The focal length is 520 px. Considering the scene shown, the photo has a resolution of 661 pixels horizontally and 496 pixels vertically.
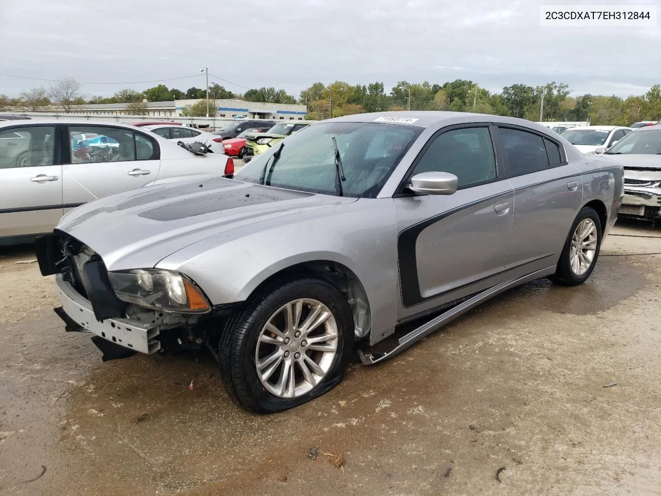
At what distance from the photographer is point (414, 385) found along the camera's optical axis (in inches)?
121

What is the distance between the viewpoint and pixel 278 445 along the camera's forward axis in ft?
8.14

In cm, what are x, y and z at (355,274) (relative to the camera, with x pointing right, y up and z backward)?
(14, -15, -286)

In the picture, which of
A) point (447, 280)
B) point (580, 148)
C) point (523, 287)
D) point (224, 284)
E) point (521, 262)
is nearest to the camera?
point (224, 284)

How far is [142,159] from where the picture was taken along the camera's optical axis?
20.2ft

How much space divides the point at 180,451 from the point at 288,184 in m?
1.80

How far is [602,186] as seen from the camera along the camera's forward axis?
188 inches

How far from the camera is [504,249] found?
12.5ft

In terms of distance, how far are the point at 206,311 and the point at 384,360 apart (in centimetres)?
137

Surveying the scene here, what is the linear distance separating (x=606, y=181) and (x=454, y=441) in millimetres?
3434

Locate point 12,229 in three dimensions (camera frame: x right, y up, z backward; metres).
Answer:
(-3.27, 0.19, -5.34)

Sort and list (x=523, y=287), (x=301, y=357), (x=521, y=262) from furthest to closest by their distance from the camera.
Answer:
(x=523, y=287) > (x=521, y=262) > (x=301, y=357)

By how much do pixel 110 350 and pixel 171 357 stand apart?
2.02ft

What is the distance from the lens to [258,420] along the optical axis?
2.68m

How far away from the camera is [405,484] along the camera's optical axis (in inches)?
87.4

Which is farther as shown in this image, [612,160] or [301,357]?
[612,160]

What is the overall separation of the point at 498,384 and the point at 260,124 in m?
24.7

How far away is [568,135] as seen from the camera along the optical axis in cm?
1469

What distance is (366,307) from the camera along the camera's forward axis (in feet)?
9.75

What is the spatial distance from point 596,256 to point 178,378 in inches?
158

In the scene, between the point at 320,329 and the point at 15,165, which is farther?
the point at 15,165

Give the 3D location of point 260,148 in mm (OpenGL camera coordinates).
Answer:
(-1608, 2268, -11836)
